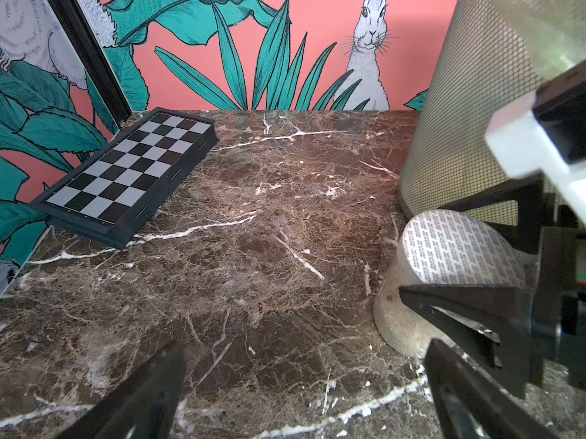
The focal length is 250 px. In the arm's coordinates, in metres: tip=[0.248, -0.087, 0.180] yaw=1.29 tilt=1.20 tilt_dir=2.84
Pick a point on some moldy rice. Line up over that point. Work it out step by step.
Moldy rice: at (391, 323)
Spot straight below the gripper: (292, 408)
Gap right in the picture ~ 0.091 m
Gap up in the picture ~ 0.056 m
Picture right, in the arm's axes = (cos(yaw), sin(yaw)) = (cos(1.29), sin(1.29)) = (0.277, 0.961)
Picture up, in the arm's axes = (-sin(yaw), cos(yaw)) = (-0.961, 0.277)
Move = gap right * picture right + gap up * picture up = 0.091 * (0.277, 0.961) + 0.056 * (-0.961, 0.277) = (-0.029, 0.103) m
Target = tip + move = (0.248, -0.087) + (-0.029, 0.103) = (0.219, 0.016) m
Distance to move = sqrt((-0.029)**2 + 0.103**2) = 0.107 m
Lined up before moving (within 0.02 m)? 0.107 >= 0.02, so no
